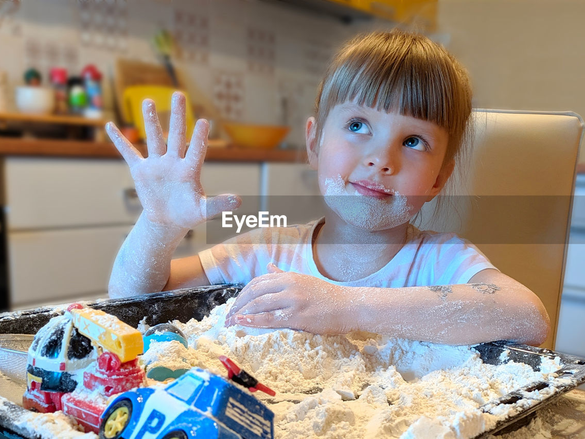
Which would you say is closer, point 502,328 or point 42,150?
point 502,328

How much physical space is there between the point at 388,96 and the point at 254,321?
12.7 inches

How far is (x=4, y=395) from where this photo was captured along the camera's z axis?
447 millimetres

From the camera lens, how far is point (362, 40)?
0.75m

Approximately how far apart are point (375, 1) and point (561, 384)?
1210 mm

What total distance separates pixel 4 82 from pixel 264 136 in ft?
3.05

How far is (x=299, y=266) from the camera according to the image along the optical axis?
32.1 inches

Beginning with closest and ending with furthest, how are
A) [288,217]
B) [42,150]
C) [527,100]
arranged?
[288,217]
[42,150]
[527,100]

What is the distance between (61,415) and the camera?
360mm

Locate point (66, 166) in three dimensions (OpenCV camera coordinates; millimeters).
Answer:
(-657, -154, 1633)

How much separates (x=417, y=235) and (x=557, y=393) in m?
0.42

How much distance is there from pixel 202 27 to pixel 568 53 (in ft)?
5.35

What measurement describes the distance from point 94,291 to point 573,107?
7.06 feet

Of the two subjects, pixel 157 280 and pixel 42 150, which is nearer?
pixel 157 280

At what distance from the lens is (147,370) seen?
43cm

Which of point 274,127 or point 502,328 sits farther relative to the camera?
point 274,127

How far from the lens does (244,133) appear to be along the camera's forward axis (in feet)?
7.33

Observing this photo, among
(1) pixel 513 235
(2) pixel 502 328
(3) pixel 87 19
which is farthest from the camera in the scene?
(3) pixel 87 19

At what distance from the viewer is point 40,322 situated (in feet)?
1.85

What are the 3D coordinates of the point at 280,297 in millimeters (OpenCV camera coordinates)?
(-12, 78, 557)

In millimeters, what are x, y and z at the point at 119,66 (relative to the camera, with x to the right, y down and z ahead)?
(-646, -571, 2091)

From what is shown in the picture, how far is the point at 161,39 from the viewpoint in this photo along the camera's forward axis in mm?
2253

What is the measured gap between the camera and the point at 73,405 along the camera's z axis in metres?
0.37
